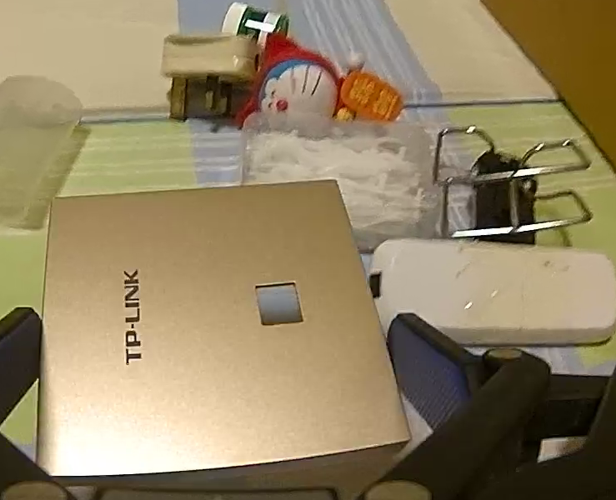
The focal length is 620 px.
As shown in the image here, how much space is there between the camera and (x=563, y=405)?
9.7 cm

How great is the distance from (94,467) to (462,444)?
8.7 cm

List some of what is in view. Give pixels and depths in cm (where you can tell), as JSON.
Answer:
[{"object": "gold TP-LINK wall panel", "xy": [207, 307], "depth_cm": 15.7}, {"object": "clear cup", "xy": [7, 157]}]

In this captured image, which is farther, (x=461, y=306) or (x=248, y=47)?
(x=248, y=47)

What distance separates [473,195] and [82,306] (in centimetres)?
19.1

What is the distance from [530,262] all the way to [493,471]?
186 millimetres

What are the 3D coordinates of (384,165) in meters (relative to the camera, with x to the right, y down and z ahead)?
(0.034, -0.037, 0.275)

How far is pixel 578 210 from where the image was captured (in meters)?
0.312

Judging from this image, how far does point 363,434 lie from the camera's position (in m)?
0.141

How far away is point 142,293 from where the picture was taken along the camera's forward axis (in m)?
0.157

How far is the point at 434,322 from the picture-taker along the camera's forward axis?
237 millimetres

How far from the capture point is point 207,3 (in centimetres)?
38.8

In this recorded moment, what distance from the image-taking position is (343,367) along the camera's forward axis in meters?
0.151

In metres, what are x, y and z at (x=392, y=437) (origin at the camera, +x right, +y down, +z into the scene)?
(0.020, 0.044, 0.141)

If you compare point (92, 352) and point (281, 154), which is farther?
point (281, 154)

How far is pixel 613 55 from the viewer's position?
314mm

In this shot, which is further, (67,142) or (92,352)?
(67,142)

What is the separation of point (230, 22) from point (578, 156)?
0.217 m
